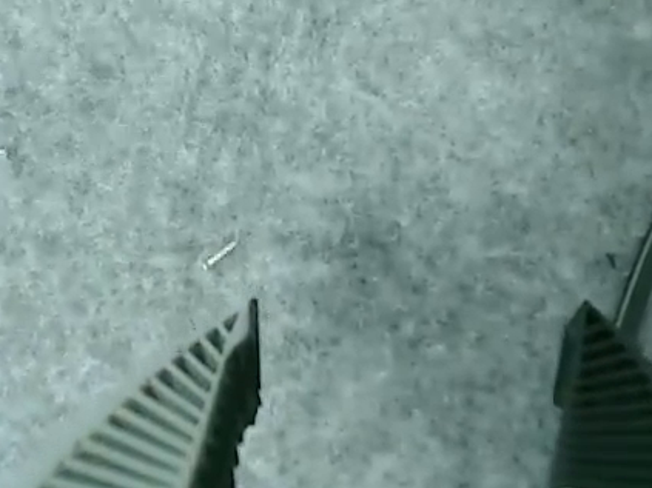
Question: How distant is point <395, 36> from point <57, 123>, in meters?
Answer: 0.083m

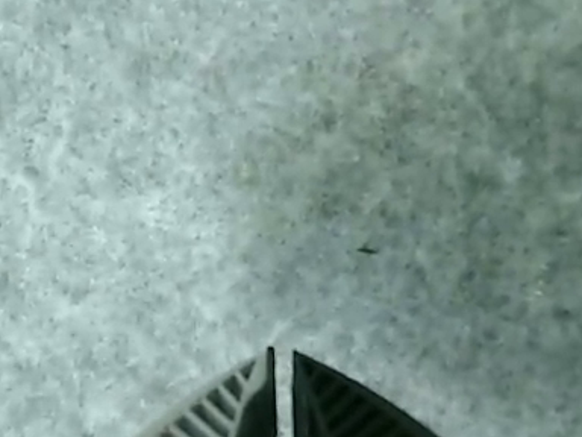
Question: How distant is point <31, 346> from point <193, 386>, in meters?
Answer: 0.041m

